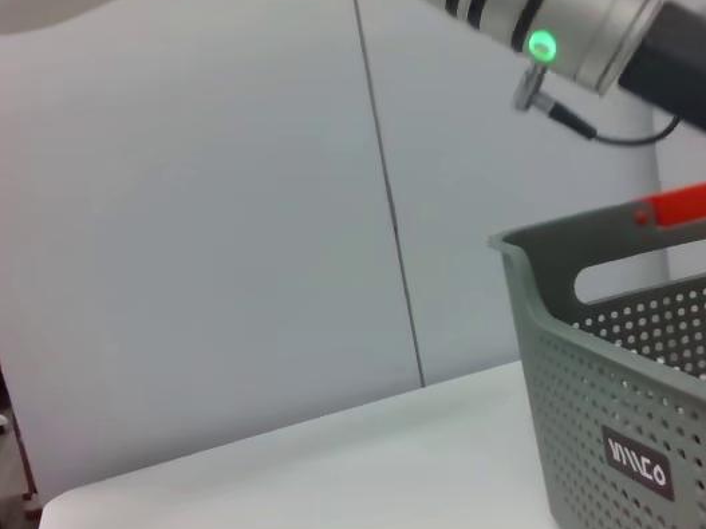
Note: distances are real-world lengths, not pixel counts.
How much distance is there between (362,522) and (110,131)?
1.368 ft

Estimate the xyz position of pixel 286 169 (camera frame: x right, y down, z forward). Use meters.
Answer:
(-0.065, -0.093, 0.795)

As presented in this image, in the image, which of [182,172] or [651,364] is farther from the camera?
[182,172]

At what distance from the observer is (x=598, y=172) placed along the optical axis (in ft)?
2.868

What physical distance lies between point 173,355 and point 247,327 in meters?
0.076

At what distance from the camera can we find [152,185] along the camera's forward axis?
0.767 m

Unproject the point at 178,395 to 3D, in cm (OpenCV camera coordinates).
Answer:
(-17.1, 12.9, 80.3)

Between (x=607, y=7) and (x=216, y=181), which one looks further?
(x=216, y=181)

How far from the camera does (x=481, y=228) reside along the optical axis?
2.813ft

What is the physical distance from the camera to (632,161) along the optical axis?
88.0 cm

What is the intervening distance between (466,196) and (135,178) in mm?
332

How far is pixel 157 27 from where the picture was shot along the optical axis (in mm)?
744

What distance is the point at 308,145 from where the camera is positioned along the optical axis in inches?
31.36

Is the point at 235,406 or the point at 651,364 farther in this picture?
the point at 235,406

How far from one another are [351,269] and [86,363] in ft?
0.889

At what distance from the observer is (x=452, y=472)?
2.087 ft

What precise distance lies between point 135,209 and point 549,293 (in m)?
0.407

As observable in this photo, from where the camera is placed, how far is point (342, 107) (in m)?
0.797

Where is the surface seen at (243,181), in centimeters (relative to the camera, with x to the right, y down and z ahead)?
(-10.6, -8.0, 78.7)

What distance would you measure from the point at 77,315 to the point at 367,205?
0.978 ft

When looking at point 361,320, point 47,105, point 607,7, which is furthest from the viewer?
point 361,320

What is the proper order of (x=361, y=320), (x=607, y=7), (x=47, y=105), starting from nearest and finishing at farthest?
(x=607, y=7) → (x=47, y=105) → (x=361, y=320)

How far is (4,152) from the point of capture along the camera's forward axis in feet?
2.408
